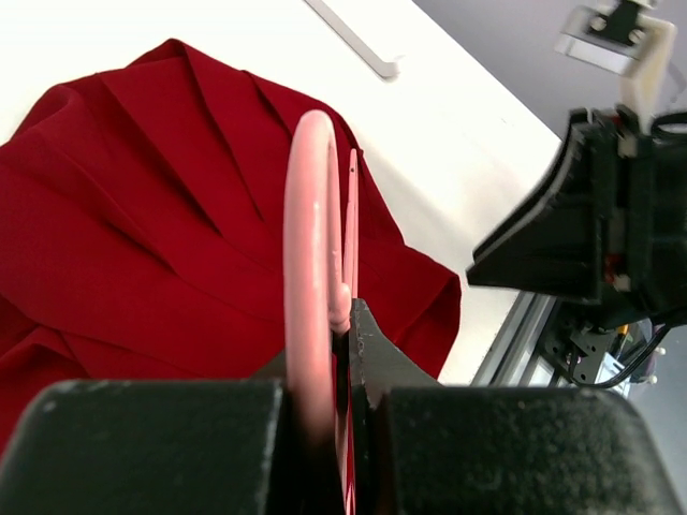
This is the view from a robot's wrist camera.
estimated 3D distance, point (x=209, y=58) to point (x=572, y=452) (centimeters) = 35.8
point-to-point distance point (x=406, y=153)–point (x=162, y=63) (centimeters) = 26.4
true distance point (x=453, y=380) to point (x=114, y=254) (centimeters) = 29.1
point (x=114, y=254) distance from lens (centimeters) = 26.4
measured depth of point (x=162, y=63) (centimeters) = 30.5
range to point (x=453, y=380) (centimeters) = 37.8
